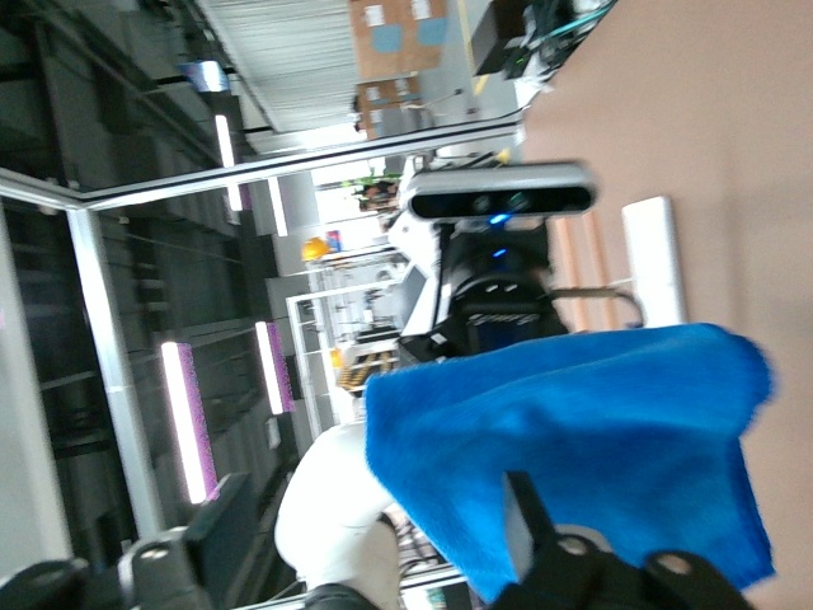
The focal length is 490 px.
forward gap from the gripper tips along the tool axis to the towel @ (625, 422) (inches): 0.3
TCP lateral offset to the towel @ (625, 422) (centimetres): right 8.6
